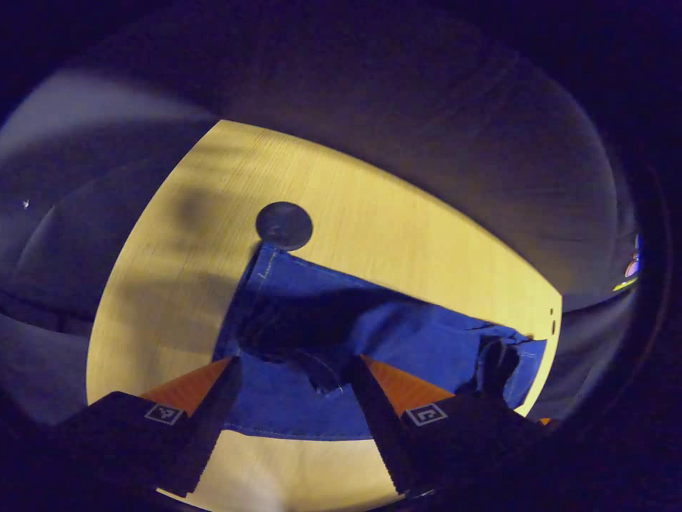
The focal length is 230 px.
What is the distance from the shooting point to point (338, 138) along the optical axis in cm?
20.6

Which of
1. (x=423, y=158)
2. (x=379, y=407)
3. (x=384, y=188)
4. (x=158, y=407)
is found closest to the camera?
(x=158, y=407)

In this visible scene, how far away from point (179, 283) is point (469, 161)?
0.966ft

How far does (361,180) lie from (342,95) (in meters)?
0.14

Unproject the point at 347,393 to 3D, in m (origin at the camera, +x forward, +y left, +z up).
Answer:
(0.185, -0.013, -0.151)

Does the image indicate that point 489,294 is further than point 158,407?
Yes

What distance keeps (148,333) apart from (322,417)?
0.19 metres

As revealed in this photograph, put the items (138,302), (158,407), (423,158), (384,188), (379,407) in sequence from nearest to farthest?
(158,407) → (379,407) → (138,302) → (423,158) → (384,188)

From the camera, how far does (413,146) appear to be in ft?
0.61

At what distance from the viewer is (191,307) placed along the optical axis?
15.9 cm

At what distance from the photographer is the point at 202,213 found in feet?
0.60

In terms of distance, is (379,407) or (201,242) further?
(201,242)

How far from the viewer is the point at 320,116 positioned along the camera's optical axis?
0.572 feet

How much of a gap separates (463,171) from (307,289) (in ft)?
0.68

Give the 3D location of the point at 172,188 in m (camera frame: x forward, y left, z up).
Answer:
(0.176, 0.168, 0.082)

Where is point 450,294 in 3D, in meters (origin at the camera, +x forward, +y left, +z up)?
(0.286, -0.155, -0.058)

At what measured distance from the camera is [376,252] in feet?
0.83

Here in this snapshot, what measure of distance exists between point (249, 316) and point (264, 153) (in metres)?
0.20

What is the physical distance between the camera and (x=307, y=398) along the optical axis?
0.558 feet

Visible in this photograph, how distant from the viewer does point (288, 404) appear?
16.1 cm

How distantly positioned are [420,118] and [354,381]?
0.23m

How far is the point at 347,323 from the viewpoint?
20.6 centimetres

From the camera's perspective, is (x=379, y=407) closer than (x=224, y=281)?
Yes
